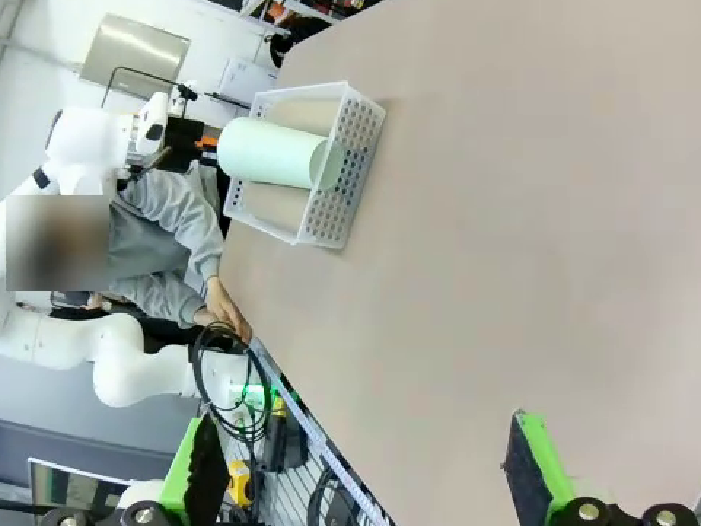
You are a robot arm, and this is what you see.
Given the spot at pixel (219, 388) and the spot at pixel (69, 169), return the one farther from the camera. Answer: spot at pixel (219, 388)
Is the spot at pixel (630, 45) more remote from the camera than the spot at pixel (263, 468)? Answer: nope
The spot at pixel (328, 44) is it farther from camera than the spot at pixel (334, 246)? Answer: yep
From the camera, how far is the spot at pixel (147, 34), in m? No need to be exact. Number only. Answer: 3.97
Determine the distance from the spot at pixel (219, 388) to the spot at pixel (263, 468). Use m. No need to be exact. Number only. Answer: 0.20
